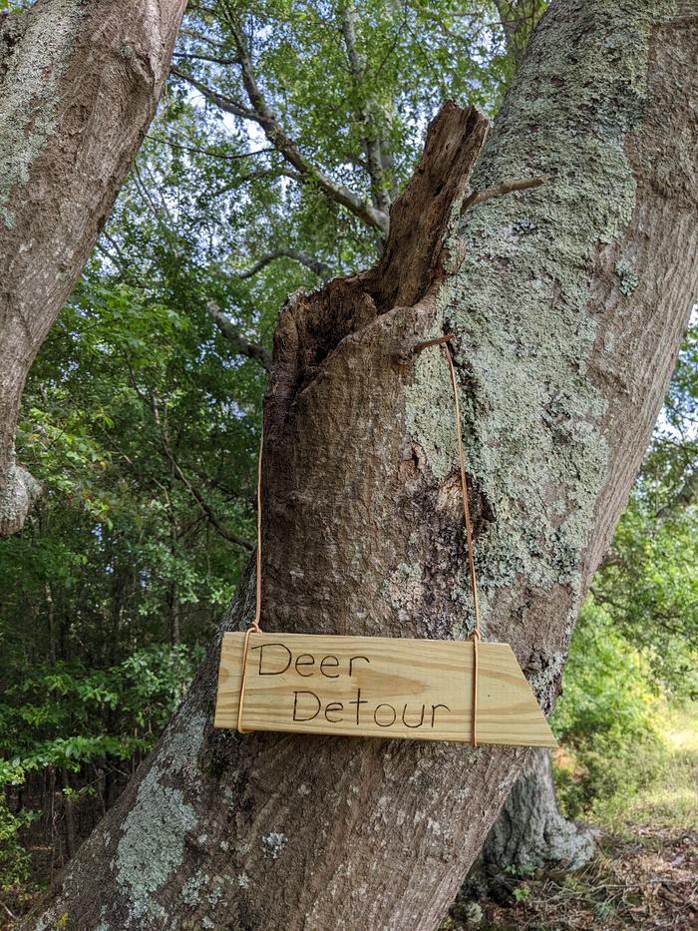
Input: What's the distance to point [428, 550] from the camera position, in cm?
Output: approximately 105.4 centimeters
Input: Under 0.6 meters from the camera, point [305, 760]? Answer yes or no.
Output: no
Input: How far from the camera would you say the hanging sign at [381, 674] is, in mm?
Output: approximately 1012 millimeters
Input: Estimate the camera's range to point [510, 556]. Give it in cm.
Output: approximately 108.7 centimeters
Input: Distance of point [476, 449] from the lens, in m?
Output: approximately 1.111 meters
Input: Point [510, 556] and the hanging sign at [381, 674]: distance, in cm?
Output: approximately 22.2 centimeters
